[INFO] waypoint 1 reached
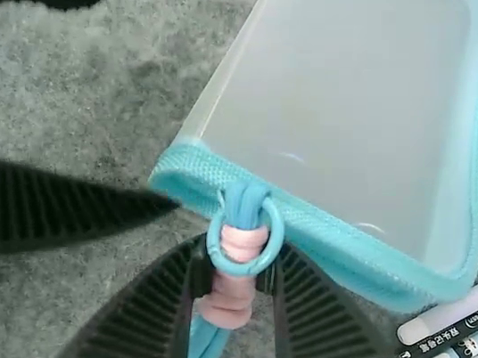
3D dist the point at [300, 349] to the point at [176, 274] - 0.041 metres
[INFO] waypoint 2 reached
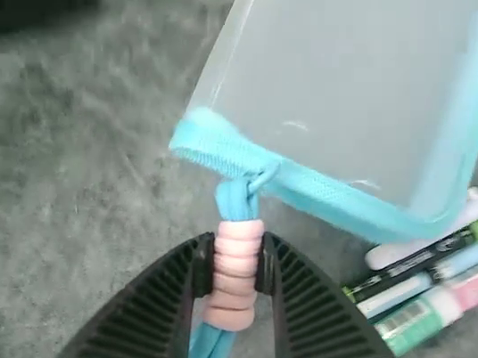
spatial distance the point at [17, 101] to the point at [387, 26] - 0.190 metres
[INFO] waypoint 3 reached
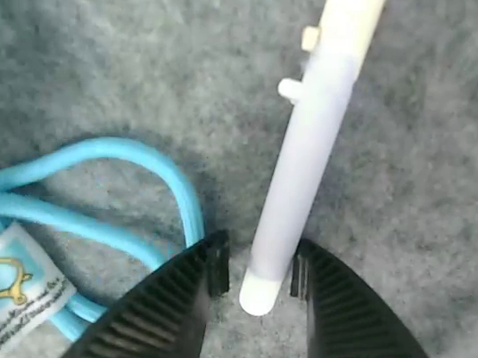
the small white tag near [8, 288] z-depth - 0.124 metres
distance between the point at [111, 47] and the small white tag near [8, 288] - 0.077 metres
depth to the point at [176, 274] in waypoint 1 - 0.110 metres
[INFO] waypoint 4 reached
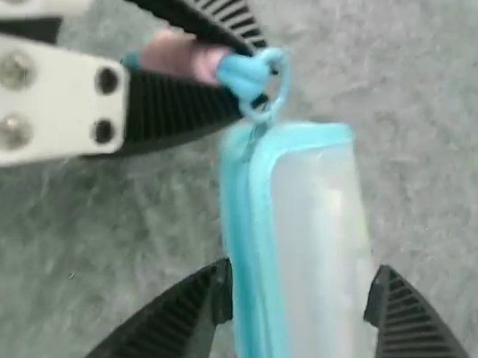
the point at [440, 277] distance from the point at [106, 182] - 0.247 metres
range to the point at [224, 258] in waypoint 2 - 0.125 metres
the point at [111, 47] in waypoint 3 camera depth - 0.111 metres
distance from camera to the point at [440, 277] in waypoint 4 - 0.296 metres
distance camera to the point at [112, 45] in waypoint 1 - 0.230 metres
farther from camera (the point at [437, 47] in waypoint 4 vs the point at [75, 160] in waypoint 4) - the point at [437, 47] in waypoint 4
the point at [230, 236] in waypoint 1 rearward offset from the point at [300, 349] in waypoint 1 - 0.035 metres
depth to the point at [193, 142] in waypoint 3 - 0.118 metres
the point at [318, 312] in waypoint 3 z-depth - 0.094 metres
